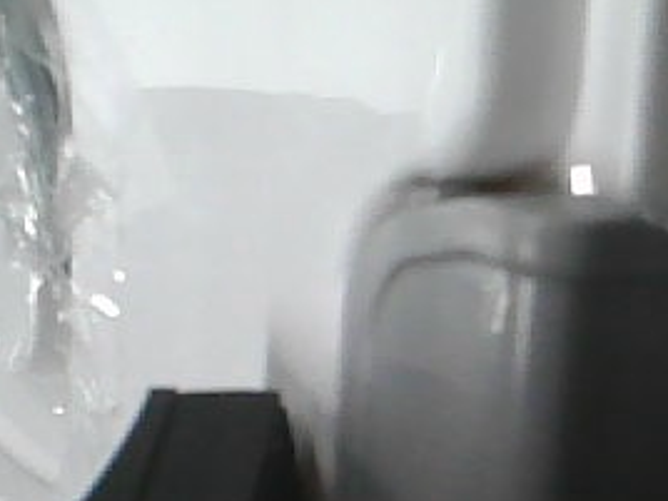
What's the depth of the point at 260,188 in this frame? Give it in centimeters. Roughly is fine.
12
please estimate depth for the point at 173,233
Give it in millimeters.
142
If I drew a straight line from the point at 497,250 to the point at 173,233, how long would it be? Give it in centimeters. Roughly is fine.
6
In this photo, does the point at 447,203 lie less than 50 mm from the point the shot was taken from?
no
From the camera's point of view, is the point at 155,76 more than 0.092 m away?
yes
